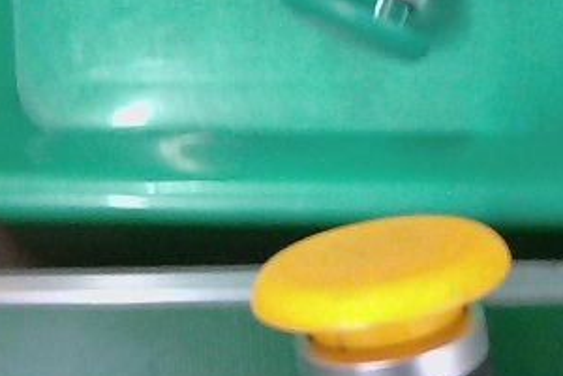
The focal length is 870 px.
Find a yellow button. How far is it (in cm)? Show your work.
Pixel: (368, 286)
Edges: (253, 298), (507, 272)
Size in pixels = √((507 - 253)² + (298 - 272)²) = 255 px
Actual size ≈ 4.0 cm
Distance from the camera = focal length · actual size / size in pixels = 870 · 4.0 / 255 = 13.6 cm
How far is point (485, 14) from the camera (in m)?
0.227
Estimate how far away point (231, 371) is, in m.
0.174
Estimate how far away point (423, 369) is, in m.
0.127
